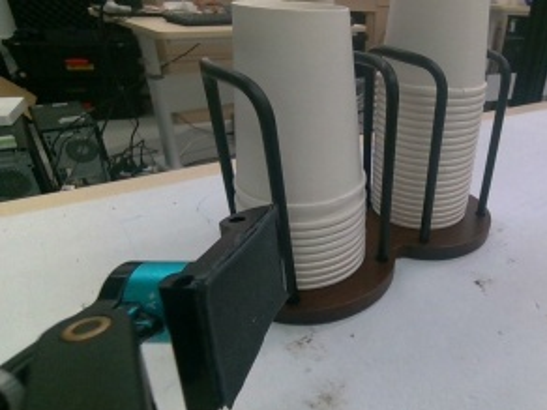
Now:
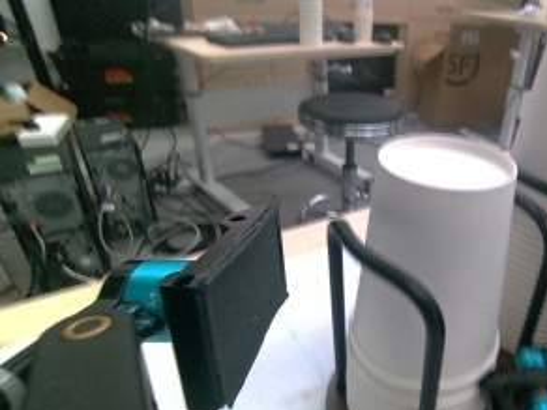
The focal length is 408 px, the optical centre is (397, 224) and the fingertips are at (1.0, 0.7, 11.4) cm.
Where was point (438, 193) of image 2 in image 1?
[276, 14]
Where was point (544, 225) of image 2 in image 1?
[387, 75]
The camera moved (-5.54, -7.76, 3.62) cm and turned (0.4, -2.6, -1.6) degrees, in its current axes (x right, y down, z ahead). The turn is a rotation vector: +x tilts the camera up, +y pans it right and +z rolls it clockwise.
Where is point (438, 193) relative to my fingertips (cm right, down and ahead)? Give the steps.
Same point in image 1: (276, 14)
Lens distortion: small
Corrected for the turn = (276, 14) rotated by (-0.4, 2.6, 1.6) degrees = (302, 17)
Disparity in y = 17 - 193 = -176 px
Pixels from centre = 17 - 224 = -207 px
Depth = (focal length * move down - pixels from centre * move ahead) / disparity = (408 * (-7.76) - (-207) * 3.62) / (-176) = (-3166.08 - (-749.34)) / (-176) = -2416.74 / (-176) = 13.7 cm
Right of the camera = (x - centre x) * depth / focal length = (438 - 397) * 13.7 / 408 = 1.4 cm
Down from the camera = (y - centre y) * depth / focal length = (193 - 224) * 13.7 / 408 = -1.0 cm
Offset = (right, down, depth) - fingertips = (1.4, -1.0, 13.7) - (1.0, 0.7, 11.4) = (0.4, -1.7, 2.3) cm
Between the fingers? no
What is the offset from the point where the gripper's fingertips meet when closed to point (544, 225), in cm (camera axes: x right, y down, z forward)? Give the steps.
Same point in image 1: (387, 75)
Lens distortion: small
Corrected for the turn = (387, 75) rotated by (-0.4, 2.6, 1.6) degrees = (410, 78)
Disparity in y = 78 - 225 = -147 px
Pixels from centre = 78 - 224 = -146 px
Depth = (focal length * move down - pixels from centre * move ahead) / disparity = (408 * (-7.76) - (-146) * 3.62) / (-147) = (-3166.08 - (-528.52)) / (-147) = -2637.56 / (-147) = 17.9 cm
Right of the camera = (x - centre x) * depth / focal length = (544 - 397) * 17.9 / 408 = 6.4 cm
Down from the camera = (y - centre y) * depth / focal length = (225 - 224) * 17.9 / 408 = 0.0 cm
Offset = (right, down, depth) - fingertips = (6.4, 0.0, 17.9) - (1.0, 0.7, 11.4) = (5.4, -0.7, 6.5) cm
Between the fingers? no
